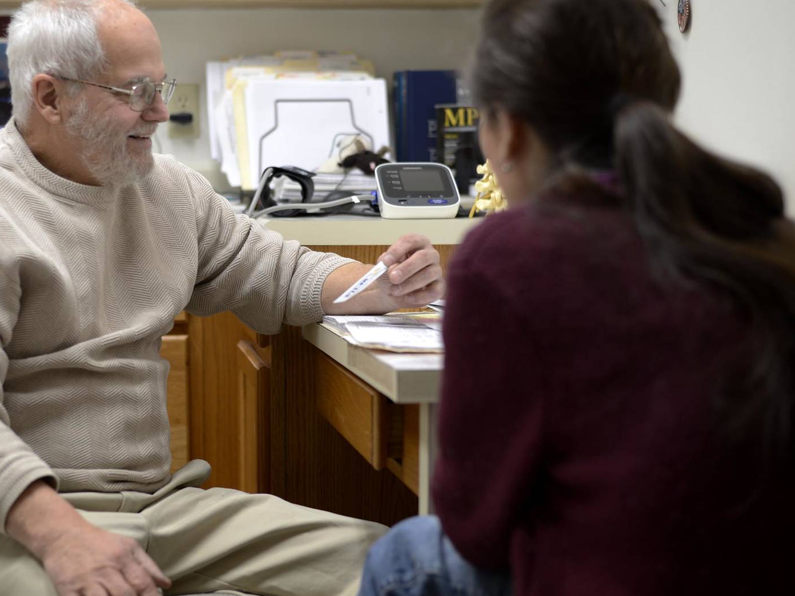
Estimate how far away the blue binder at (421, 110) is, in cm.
268.9
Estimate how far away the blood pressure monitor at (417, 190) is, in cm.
189.0
